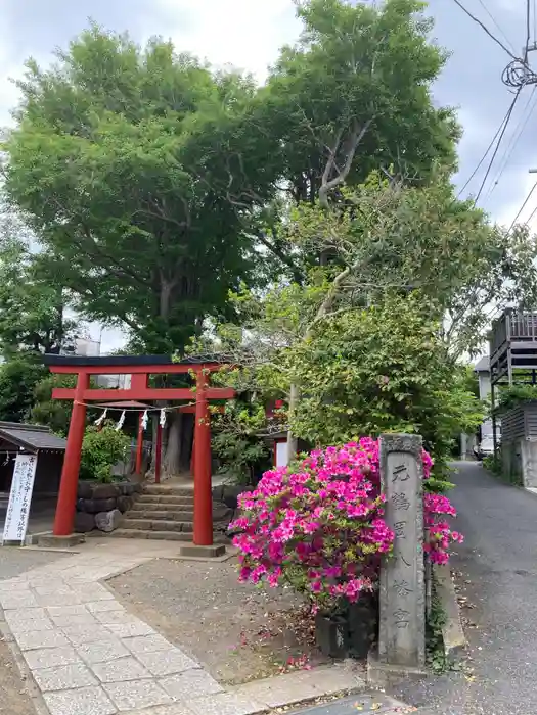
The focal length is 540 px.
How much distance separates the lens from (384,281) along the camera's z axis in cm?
948

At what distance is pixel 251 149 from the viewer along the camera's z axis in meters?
14.0

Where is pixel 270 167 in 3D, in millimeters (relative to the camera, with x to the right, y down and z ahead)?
(55, -5163, 14641)

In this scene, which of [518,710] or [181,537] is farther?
[181,537]

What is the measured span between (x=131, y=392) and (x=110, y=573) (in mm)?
3963

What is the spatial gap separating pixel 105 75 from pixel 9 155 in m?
3.97

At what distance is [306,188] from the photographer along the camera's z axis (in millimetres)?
15758

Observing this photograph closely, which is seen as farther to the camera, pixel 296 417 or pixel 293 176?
pixel 293 176

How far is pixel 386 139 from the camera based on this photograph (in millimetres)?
14062

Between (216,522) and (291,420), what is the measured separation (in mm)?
6942

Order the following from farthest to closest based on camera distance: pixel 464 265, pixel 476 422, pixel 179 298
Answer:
pixel 179 298
pixel 464 265
pixel 476 422

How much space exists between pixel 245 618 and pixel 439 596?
219cm

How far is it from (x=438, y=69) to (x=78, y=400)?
12.3m

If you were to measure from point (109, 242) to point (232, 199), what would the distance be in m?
4.04

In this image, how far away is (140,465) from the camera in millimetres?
18062

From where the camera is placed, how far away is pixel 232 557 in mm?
10336

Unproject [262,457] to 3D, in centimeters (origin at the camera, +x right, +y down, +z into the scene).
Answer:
(-15, 248, 1345)

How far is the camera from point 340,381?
20.4ft

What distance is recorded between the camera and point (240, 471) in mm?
13805

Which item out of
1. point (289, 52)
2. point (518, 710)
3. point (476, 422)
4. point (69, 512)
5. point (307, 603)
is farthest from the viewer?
point (289, 52)

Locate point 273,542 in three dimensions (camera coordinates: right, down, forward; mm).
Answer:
(44, 1603, 4672)

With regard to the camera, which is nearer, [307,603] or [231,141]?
[307,603]

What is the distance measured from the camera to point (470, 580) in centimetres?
727
